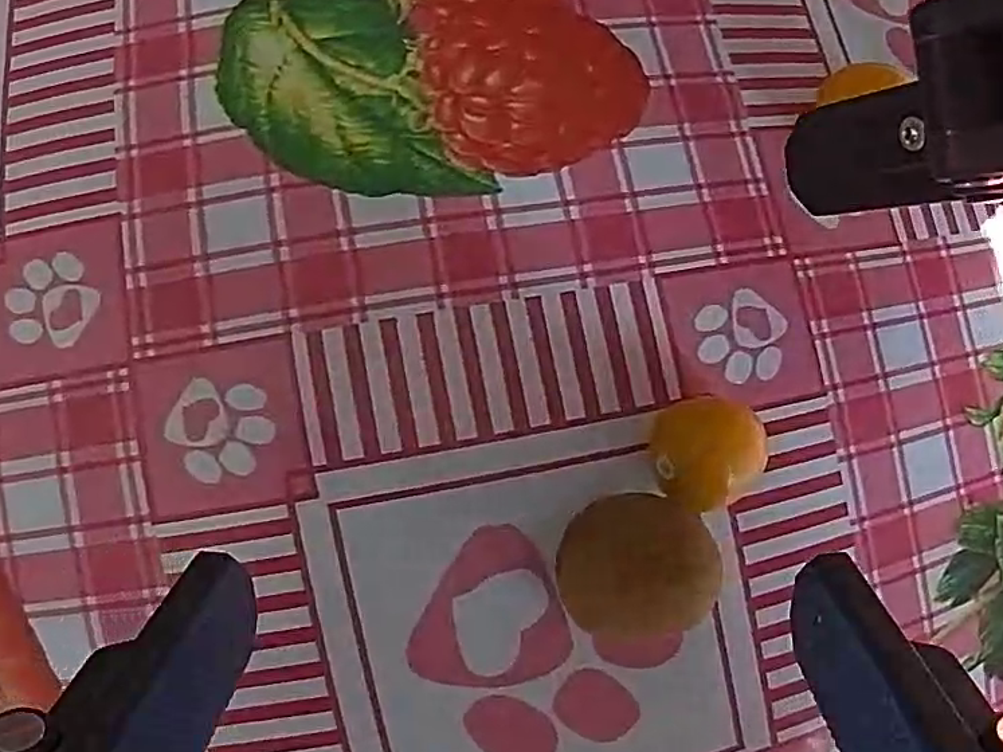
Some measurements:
[request] What's the z-distance of the brown round fruit at (638, 566) from the camera in millimetres?
[reply] 133
[request] How much is the width of the brown round fruit at (638, 566) in millimetres?
[reply] 28
